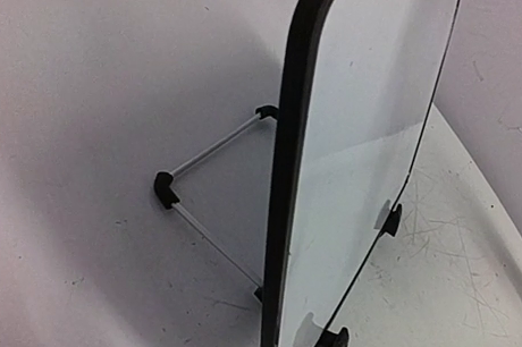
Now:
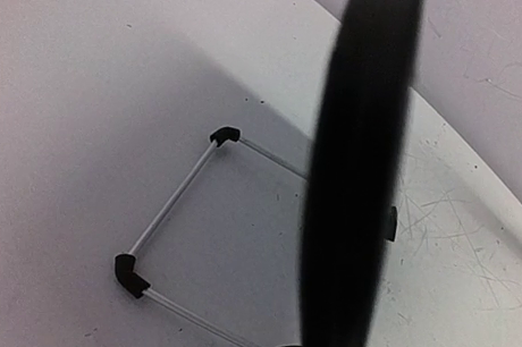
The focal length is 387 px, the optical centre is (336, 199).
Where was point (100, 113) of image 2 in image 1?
[170, 68]
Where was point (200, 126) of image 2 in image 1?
[247, 99]
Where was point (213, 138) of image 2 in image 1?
[259, 111]
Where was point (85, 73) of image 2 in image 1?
[164, 35]
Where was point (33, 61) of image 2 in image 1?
[123, 14]
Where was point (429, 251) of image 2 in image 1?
[426, 258]
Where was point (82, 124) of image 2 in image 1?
[154, 72]
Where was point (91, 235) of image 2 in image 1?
[142, 153]
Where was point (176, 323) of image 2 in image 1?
[191, 238]
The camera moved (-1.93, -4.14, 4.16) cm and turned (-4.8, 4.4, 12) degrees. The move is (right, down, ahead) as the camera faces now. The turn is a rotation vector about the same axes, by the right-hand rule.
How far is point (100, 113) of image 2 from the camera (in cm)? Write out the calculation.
In image 1: (170, 68)
Lens distortion: too large to triangulate
Depth ≈ 24.0 cm
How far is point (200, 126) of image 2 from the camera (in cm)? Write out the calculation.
In image 1: (247, 99)
Lens distortion: too large to triangulate
Depth ≈ 29.7 cm
